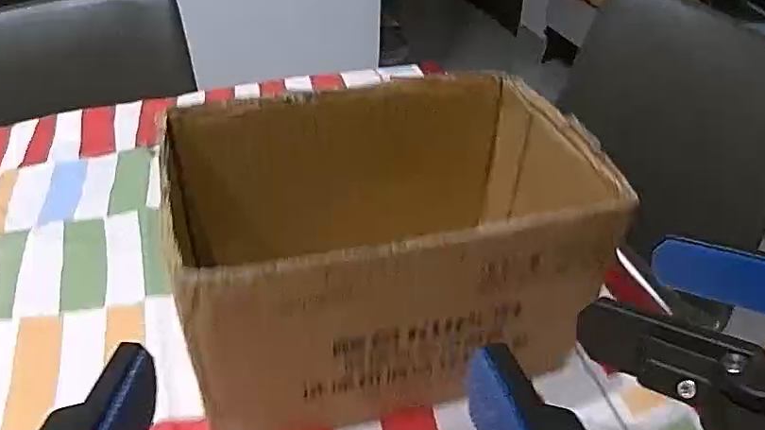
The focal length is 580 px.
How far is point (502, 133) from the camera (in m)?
0.394
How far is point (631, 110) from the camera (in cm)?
74.8
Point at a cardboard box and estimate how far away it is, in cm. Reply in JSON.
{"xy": [315, 318], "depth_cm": 25.6}
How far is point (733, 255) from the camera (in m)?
0.144
